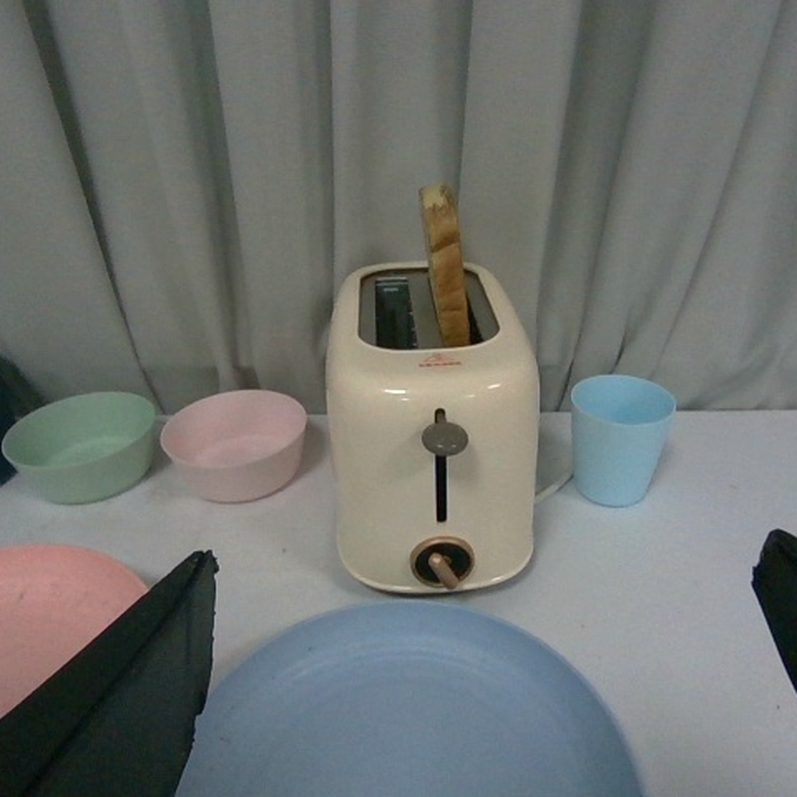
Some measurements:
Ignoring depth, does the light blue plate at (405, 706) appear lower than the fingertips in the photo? yes
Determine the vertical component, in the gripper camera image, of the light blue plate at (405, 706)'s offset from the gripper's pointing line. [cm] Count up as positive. -25.1
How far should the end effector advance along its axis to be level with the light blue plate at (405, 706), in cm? 15.3
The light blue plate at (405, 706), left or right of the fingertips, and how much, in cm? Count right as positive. -0.8
